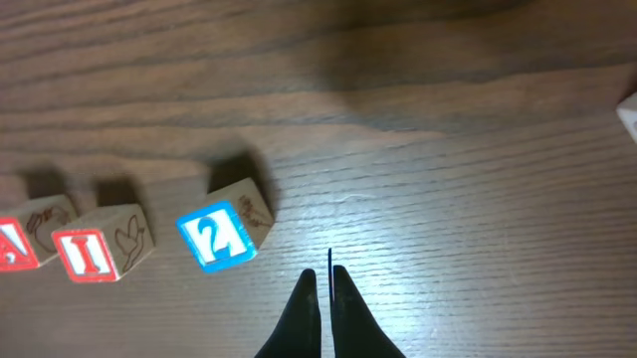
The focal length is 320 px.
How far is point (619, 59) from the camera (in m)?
0.123
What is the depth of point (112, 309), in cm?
21.0
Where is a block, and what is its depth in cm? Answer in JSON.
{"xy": [224, 230], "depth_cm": 14.0}
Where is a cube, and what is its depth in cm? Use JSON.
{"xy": [105, 244], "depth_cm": 15.6}
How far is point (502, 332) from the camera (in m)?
0.168
